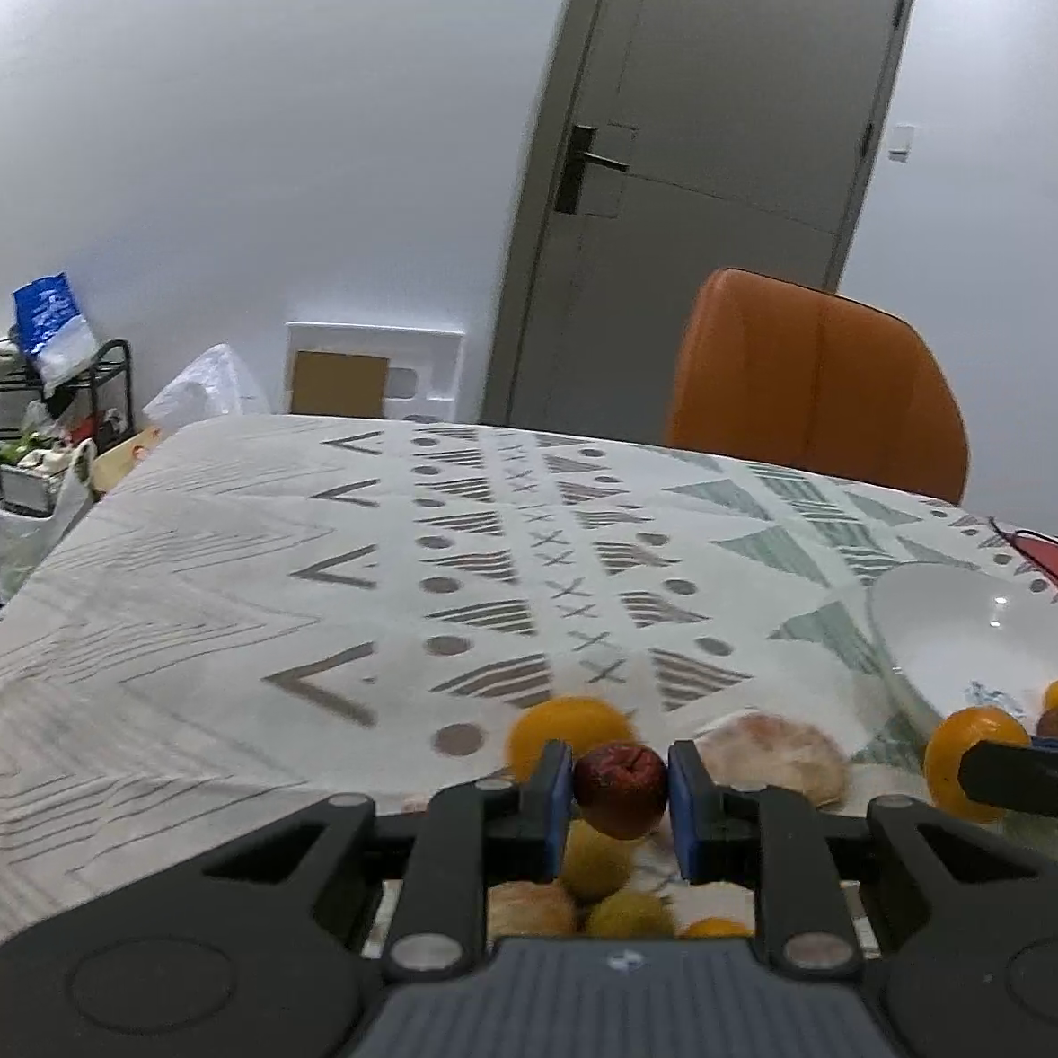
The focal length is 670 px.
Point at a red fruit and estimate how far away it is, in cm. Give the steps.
Location: (618, 782)
Opposite edges: (620, 743), (620, 839)
Apparent size = 839 − 743 = 96 px
True size ≈ 2.0 cm
Distance = focal length × true size / apparent size = 670 × 2.0 / 96 = 14.0 cm
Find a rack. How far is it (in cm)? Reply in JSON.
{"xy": [114, 360], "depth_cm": 127.6}
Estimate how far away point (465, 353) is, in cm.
157.6
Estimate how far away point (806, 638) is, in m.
0.34
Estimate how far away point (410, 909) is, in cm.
6.5
